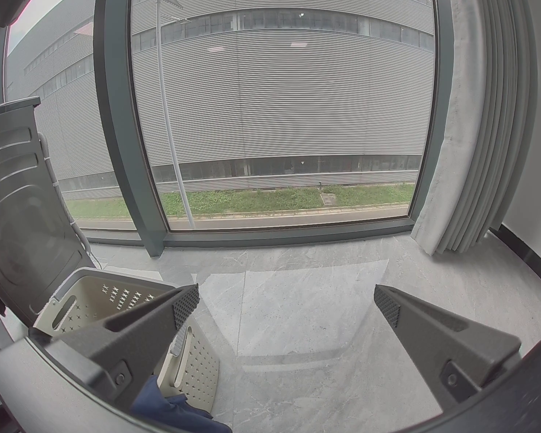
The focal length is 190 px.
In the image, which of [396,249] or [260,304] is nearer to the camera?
[260,304]

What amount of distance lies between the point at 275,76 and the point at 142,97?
0.595 metres

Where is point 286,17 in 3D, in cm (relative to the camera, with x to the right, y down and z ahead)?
(5.1, -75.5, 48.6)

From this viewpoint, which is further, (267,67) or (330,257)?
(330,257)

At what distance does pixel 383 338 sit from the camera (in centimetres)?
52.5

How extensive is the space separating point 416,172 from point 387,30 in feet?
2.447

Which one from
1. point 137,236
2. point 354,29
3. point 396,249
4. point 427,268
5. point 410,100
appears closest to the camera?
point 354,29

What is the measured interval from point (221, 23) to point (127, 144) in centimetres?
62.8

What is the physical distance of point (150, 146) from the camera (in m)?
0.768

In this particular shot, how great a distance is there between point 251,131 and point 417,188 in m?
0.958

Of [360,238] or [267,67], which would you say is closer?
[267,67]

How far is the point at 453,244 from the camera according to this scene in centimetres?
71.8

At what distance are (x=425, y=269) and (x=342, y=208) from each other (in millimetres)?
521

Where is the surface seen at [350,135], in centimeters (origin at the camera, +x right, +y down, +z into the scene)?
(36.1, -35.9, 76.0)

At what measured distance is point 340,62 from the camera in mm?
584

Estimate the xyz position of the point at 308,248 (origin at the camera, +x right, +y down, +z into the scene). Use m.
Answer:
(0.191, 0.163, 0.952)

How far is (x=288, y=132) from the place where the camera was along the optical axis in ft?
2.472

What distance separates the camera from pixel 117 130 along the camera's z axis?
0.587 m

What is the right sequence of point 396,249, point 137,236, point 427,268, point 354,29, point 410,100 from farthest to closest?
point 137,236, point 396,249, point 427,268, point 410,100, point 354,29

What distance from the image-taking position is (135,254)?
946mm

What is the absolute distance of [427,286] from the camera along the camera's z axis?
2.130 feet

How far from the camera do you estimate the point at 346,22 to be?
1.585 feet

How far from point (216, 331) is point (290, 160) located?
747 millimetres
